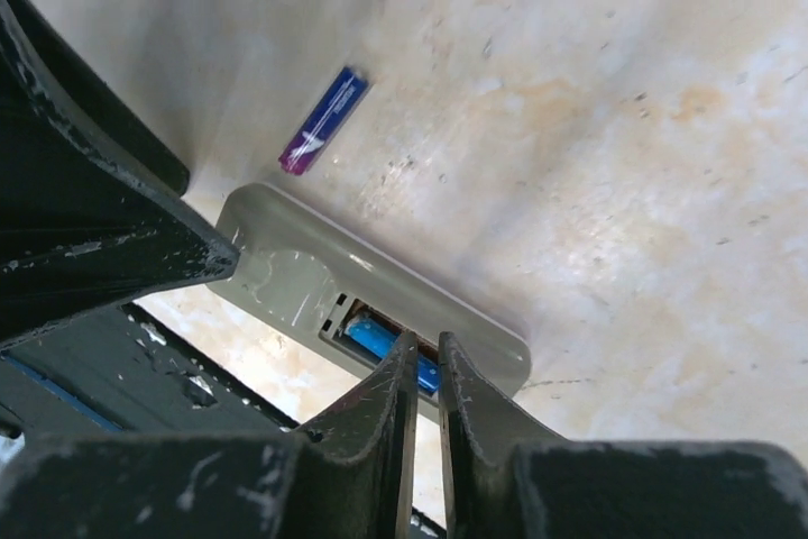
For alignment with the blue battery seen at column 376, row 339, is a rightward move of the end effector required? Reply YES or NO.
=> NO.
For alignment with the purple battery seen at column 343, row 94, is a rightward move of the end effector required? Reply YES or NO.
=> NO.
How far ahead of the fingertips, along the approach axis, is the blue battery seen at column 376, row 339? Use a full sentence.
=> Ignoring sideways offset, the blue battery seen at column 376, row 339 is ahead of the fingertips along the approach axis by 0.018 meters.
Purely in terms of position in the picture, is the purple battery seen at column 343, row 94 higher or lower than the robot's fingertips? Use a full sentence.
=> In the picture, the purple battery seen at column 343, row 94 appears higher than the robot's fingertips.
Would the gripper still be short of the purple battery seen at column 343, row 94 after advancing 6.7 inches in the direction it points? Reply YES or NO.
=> NO.
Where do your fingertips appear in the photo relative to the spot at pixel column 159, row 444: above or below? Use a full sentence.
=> In the photo, the fingertips are above the spot at pixel column 159, row 444.
